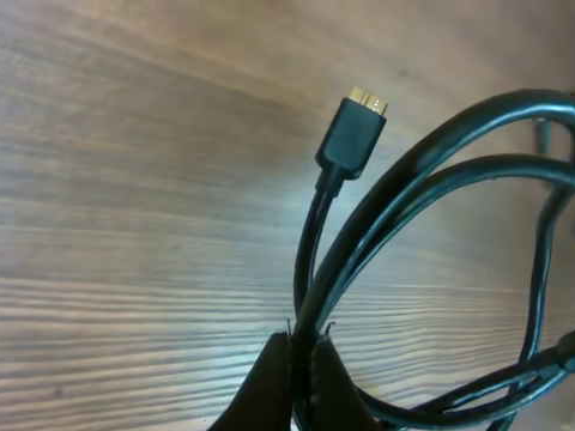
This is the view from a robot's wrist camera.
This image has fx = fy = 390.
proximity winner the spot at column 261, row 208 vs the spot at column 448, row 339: the spot at column 261, row 208
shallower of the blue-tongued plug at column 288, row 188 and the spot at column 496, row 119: blue-tongued plug not found
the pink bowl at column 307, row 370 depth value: no pink bowl visible
